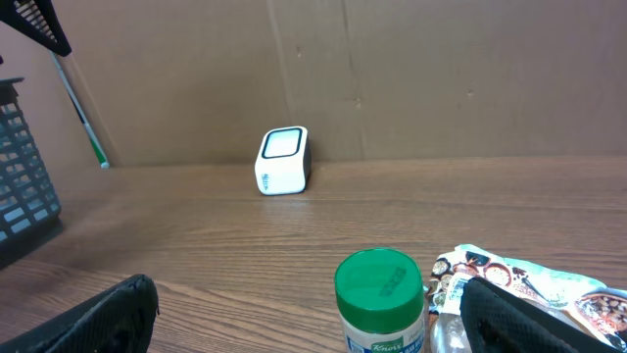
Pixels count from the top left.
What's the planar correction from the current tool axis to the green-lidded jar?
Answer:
Right 4.8 cm; down 9.8 cm.
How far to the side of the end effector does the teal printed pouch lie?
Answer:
Right 17.0 cm.
